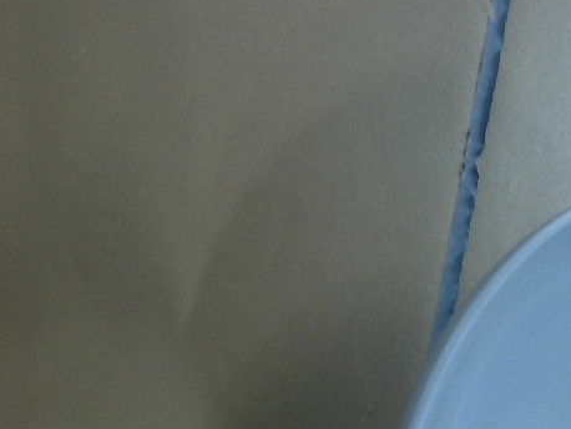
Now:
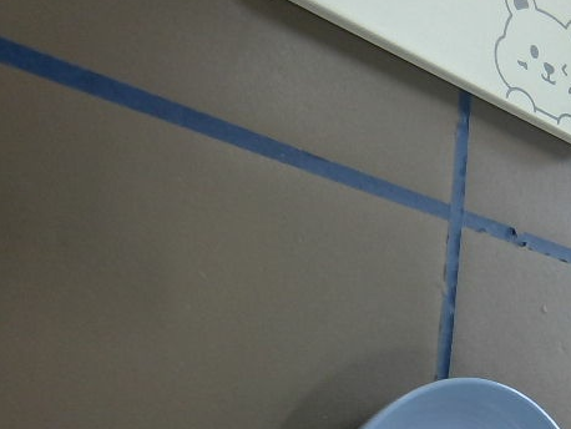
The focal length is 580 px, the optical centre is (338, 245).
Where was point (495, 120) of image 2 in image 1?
out of view
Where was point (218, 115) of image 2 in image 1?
out of view
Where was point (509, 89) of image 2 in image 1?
out of view
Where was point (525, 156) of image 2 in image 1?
out of view
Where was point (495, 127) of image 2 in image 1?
out of view
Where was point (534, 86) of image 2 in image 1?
out of view
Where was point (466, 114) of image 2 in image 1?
out of view
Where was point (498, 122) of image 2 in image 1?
out of view
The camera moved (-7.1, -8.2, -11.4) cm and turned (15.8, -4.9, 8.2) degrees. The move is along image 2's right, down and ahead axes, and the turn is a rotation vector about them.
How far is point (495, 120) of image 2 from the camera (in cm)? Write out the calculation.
Match in image 1: out of view, so can't triangulate
Depth by eye ≈ 36.3 cm
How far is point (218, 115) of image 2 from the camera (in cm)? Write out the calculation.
Match in image 1: out of view, so can't triangulate
Depth by eye ≈ 26.9 cm
